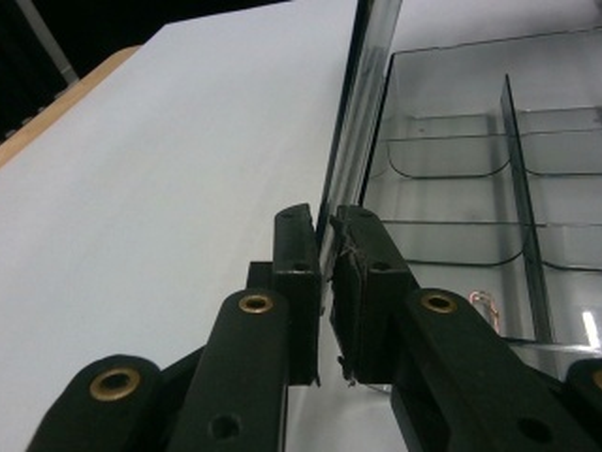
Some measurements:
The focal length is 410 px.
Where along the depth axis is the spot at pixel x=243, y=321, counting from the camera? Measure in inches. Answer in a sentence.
The estimated depth of the spot at pixel x=243, y=321 from the camera is 2.6 in.
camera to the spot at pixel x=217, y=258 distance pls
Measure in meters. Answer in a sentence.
Looking through the camera, the spot at pixel x=217, y=258 is about 0.212 m away.
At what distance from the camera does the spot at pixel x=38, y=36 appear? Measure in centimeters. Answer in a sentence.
The spot at pixel x=38, y=36 is at a depth of 154.9 cm.
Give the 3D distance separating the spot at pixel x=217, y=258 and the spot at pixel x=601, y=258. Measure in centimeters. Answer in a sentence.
The straight-line distance between the spot at pixel x=217, y=258 and the spot at pixel x=601, y=258 is 16.6 cm.
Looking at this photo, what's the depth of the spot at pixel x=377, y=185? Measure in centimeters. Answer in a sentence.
From the lens, the spot at pixel x=377, y=185 is about 22.5 cm away.
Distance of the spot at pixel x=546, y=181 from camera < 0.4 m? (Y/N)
Y.
